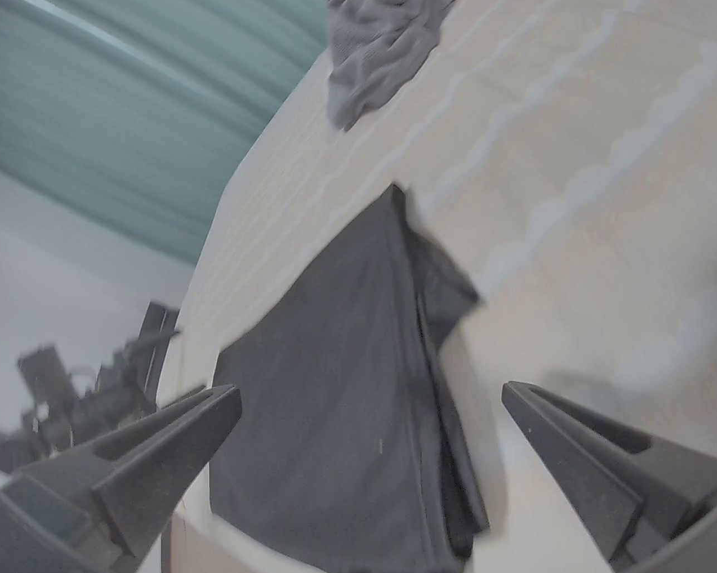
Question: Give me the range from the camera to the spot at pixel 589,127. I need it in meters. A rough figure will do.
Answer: 0.11m.

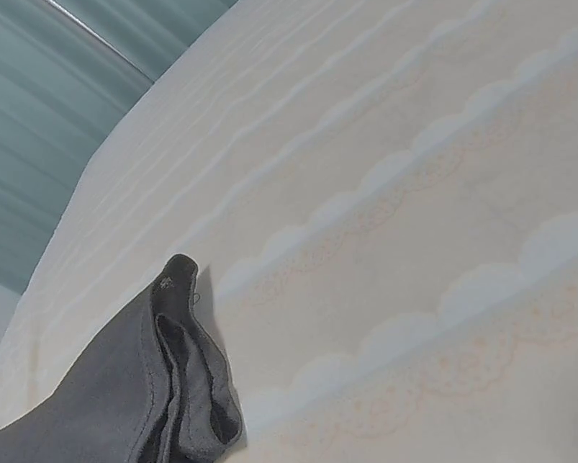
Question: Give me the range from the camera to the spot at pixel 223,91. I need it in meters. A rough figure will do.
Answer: 0.43m.

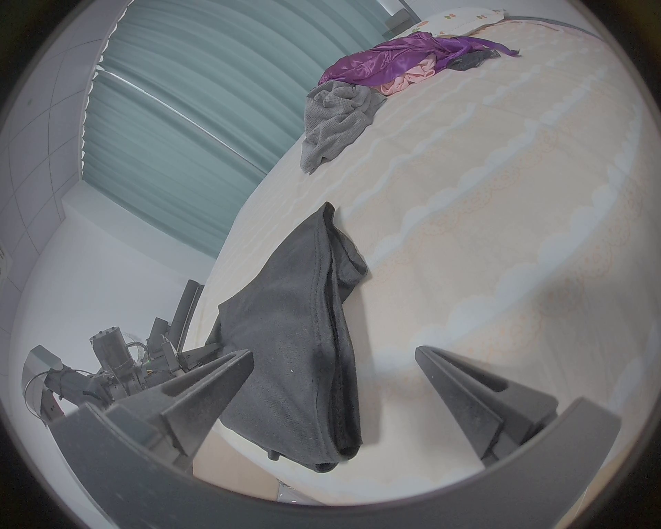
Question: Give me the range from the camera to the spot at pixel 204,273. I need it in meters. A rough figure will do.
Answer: 2.19m.

